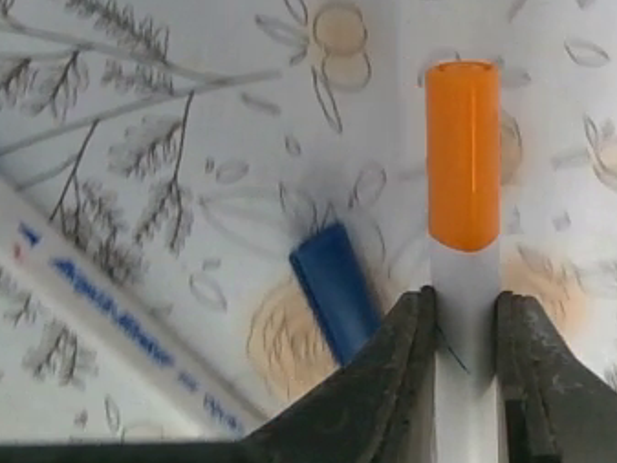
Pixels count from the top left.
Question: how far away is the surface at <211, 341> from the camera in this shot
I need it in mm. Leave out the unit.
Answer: 189

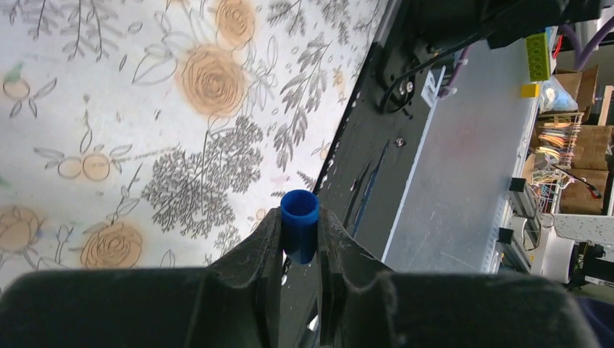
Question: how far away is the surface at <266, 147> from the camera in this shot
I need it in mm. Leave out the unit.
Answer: 214

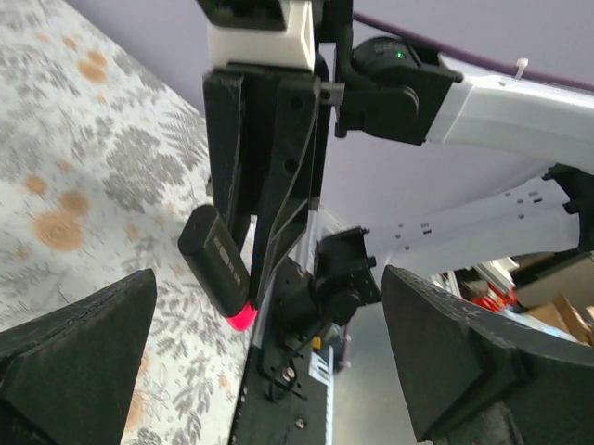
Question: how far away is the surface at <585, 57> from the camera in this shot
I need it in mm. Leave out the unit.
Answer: 595

